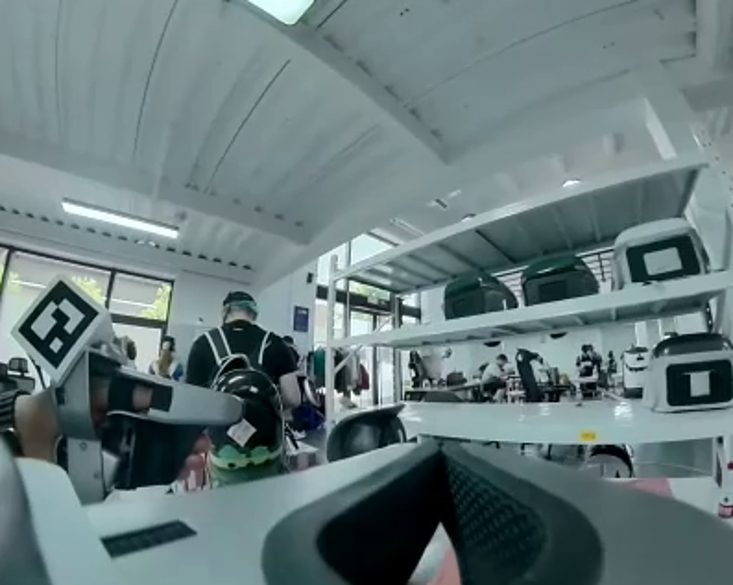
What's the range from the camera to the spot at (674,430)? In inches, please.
15.7 inches.
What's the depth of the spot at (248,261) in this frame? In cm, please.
467.1 centimeters.
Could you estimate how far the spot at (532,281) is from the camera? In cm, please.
99.7 centimeters.
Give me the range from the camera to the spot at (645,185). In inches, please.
25.4 inches.
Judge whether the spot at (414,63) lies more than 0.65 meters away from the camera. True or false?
True.
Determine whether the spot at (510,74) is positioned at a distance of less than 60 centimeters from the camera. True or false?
False.
